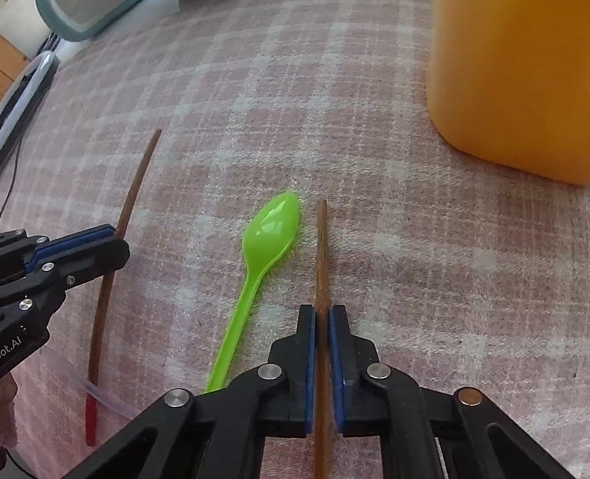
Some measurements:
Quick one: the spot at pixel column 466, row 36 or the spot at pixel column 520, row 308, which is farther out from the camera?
spot at pixel column 520, row 308
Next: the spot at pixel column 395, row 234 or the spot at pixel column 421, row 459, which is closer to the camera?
spot at pixel column 421, row 459
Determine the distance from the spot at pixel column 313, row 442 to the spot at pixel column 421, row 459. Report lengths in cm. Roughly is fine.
9
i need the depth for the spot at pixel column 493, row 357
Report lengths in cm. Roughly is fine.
11
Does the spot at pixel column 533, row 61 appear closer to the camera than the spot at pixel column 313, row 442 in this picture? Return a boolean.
true
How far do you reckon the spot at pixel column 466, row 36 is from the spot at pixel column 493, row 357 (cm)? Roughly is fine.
13
